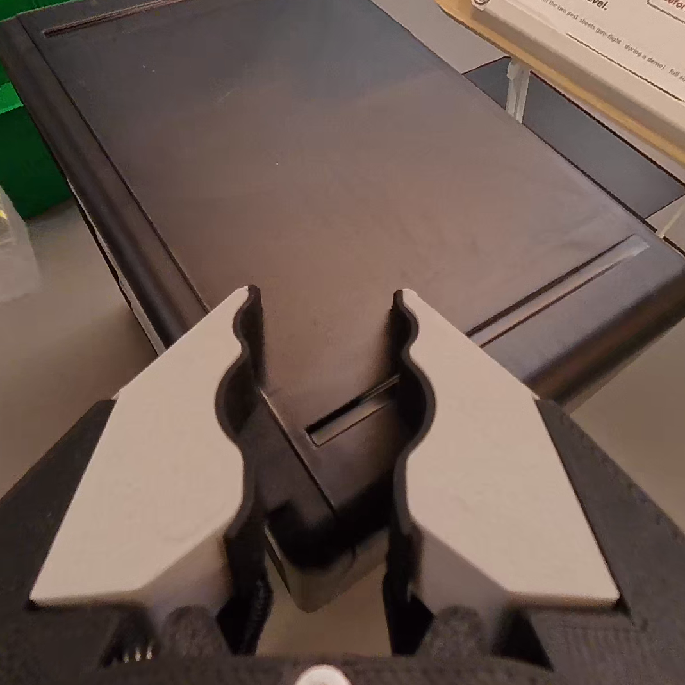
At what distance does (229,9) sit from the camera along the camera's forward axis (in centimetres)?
23.2

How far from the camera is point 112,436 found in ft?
0.27

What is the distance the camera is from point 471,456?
82mm

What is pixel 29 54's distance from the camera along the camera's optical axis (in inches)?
8.16

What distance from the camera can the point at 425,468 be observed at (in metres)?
0.08

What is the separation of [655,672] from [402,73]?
0.22 m

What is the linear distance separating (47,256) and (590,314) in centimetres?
41.7

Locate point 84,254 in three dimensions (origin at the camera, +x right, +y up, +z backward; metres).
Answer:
(-0.216, 0.073, -0.425)

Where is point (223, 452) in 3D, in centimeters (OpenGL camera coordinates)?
(-1.9, -1.7, -8.1)

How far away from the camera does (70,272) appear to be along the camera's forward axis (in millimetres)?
415

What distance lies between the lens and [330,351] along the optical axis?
14.9 centimetres

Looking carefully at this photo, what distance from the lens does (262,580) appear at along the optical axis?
0.31 meters

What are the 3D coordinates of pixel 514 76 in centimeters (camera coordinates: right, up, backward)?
(12.5, 19.3, -38.0)

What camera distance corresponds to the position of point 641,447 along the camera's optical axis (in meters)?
0.37
